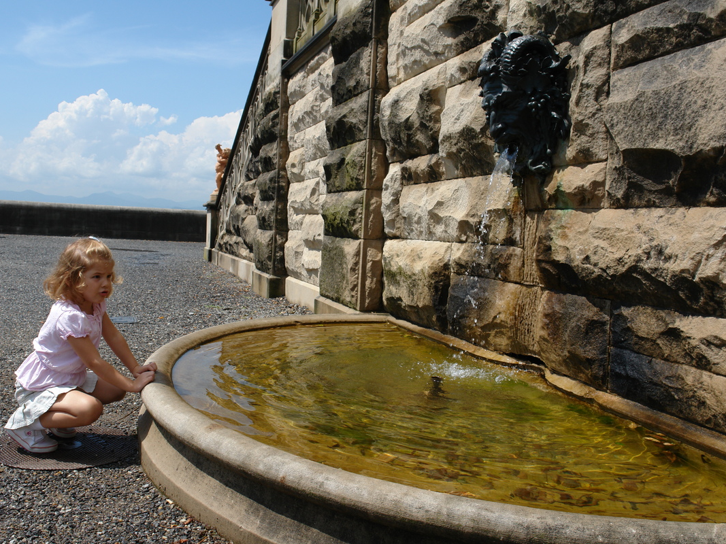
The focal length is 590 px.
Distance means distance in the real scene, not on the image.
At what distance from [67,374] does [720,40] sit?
3107 millimetres

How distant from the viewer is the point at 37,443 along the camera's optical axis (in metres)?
2.65

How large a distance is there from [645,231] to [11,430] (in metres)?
2.98

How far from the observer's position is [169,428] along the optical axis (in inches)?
88.2

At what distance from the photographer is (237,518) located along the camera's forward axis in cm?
196

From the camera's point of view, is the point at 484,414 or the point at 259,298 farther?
the point at 259,298

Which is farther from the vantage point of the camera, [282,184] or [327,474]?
[282,184]

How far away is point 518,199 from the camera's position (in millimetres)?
3539

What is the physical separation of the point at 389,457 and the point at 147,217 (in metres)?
20.3

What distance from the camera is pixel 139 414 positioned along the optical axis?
2.77 metres

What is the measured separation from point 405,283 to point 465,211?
0.91m

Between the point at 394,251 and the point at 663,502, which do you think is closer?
the point at 663,502

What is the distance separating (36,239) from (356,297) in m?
15.5

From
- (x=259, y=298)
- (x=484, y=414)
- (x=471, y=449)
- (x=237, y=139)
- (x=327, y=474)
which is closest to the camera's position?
(x=327, y=474)

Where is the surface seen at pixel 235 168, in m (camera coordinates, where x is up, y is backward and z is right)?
(2.00, -11.30, -2.47)

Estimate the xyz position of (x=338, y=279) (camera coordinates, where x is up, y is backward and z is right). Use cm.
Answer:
(-7, -557, -23)

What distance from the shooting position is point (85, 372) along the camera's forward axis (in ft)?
9.20

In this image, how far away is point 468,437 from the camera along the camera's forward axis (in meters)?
2.46

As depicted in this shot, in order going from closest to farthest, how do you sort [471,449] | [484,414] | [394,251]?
1. [471,449]
2. [484,414]
3. [394,251]

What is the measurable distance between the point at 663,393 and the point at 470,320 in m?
1.49

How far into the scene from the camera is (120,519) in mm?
2126

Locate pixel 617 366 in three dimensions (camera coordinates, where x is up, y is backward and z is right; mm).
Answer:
(-449, -2817, 1203)

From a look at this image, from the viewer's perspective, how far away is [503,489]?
1947 millimetres
